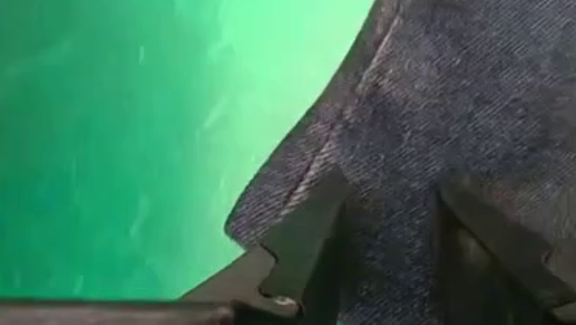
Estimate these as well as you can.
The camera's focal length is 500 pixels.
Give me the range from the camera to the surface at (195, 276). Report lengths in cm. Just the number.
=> 13.4
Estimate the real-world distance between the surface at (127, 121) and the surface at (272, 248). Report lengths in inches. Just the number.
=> 3.3
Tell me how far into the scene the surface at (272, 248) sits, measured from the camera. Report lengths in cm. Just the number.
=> 7.8
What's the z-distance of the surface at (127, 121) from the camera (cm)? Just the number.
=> 14.6
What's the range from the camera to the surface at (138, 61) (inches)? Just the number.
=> 5.9
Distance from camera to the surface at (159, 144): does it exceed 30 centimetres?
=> No.
